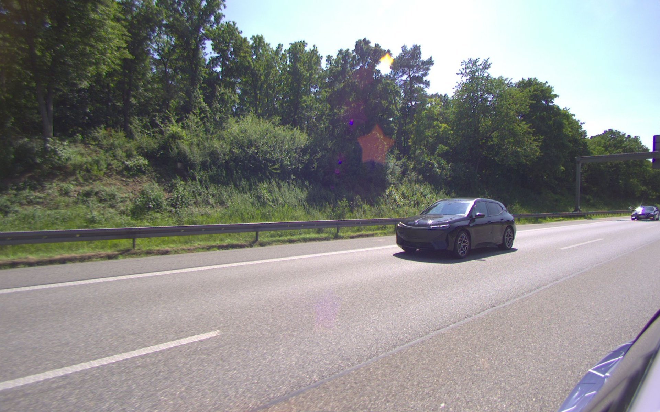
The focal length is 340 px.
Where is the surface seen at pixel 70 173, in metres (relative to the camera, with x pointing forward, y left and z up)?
(14.48, 10.81, 1.15)

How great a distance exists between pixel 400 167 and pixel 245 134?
1425 cm

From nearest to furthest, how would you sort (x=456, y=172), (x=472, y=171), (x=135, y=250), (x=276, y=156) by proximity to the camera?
(x=135, y=250), (x=276, y=156), (x=456, y=172), (x=472, y=171)

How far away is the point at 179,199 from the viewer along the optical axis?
617 inches

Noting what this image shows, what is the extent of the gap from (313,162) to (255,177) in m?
4.84

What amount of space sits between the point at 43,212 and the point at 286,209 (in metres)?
9.67

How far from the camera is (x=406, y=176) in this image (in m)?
30.7

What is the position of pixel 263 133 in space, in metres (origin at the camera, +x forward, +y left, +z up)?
(21.63, 3.91, 4.19)

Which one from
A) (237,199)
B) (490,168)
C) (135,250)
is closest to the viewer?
(135,250)

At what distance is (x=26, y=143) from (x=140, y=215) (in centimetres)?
520

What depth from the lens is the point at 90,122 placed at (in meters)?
22.4

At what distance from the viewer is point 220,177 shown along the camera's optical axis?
18136mm

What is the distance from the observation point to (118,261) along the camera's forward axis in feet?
28.4

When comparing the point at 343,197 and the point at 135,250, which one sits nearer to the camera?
the point at 135,250

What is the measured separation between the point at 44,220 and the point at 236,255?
7328 mm

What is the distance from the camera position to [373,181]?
2643 centimetres

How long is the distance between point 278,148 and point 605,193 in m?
77.4

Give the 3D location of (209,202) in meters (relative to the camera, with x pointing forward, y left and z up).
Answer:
(16.55, 5.65, -0.01)

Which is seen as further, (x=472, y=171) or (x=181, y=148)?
(x=472, y=171)

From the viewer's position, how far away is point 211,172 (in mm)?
18099

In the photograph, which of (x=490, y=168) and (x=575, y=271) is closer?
(x=575, y=271)

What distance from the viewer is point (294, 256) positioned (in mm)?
9503

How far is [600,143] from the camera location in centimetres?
6788
